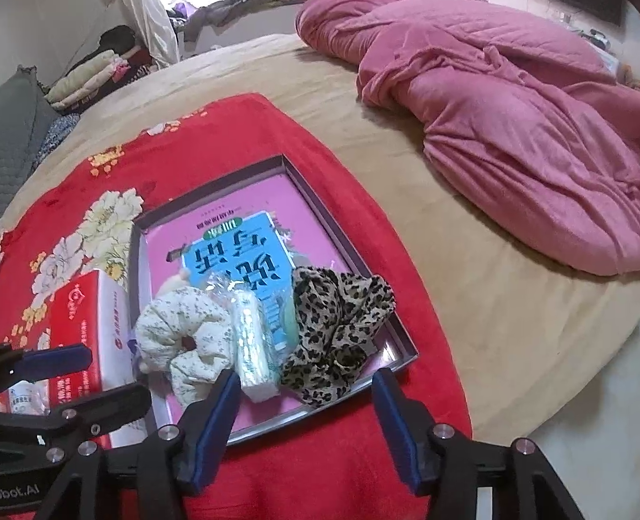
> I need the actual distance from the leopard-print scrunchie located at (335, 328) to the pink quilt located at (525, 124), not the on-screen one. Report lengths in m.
0.327 meters
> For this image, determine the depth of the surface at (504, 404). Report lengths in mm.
198 millimeters
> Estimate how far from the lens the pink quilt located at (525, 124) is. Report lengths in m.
0.258 meters
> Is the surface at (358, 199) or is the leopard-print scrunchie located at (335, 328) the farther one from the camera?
The surface at (358, 199)
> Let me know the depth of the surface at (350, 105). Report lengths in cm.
55.2 centimeters
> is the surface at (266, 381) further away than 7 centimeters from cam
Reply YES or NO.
YES
